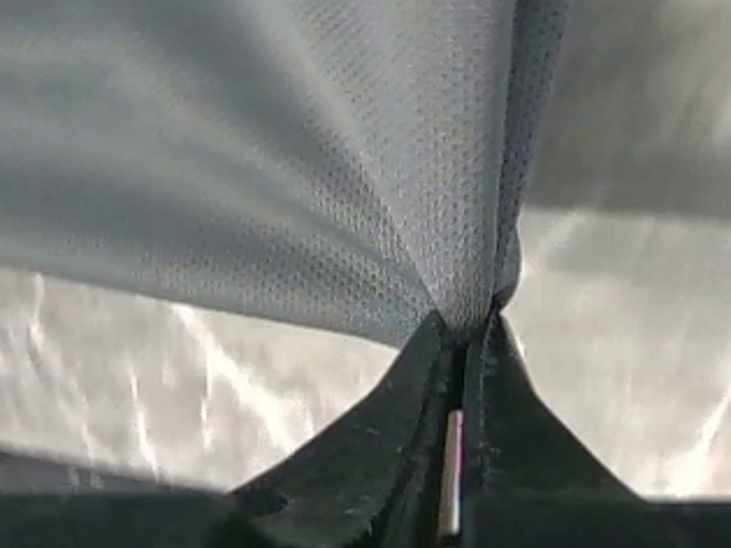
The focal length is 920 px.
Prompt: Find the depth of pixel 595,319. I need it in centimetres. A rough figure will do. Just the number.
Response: 18

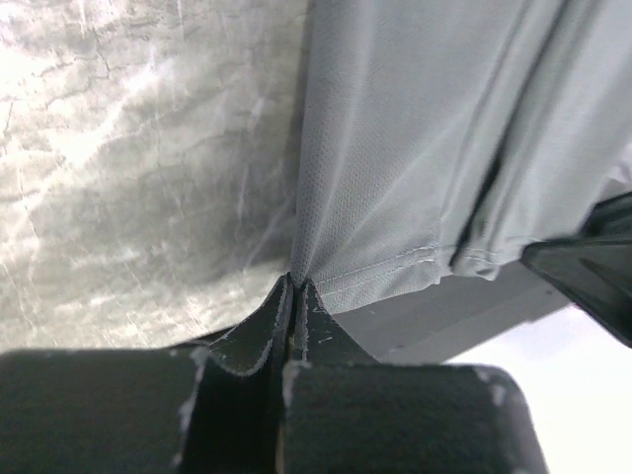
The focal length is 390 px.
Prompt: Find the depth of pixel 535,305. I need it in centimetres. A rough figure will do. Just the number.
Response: 35

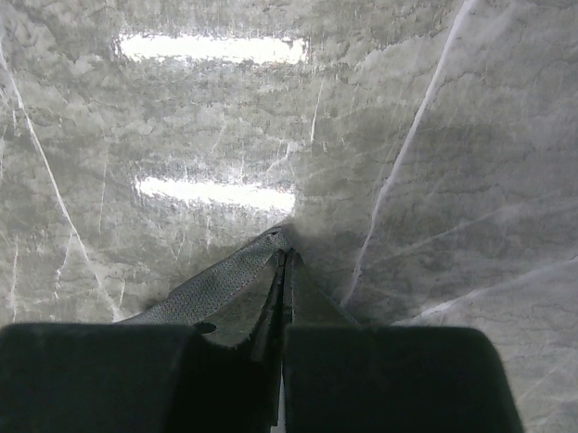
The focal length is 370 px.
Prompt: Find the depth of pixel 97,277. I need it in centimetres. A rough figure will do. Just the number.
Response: 18

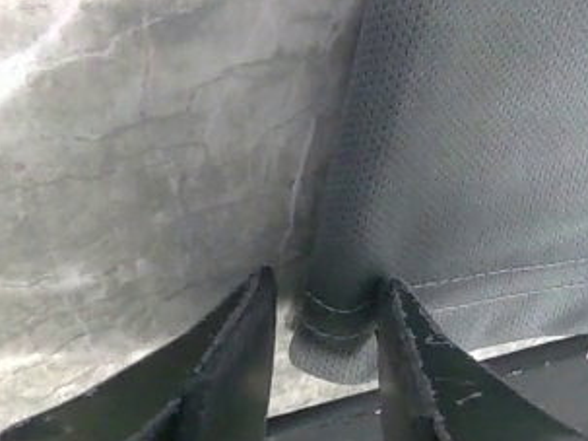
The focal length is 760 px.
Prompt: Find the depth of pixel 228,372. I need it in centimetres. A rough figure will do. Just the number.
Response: 10

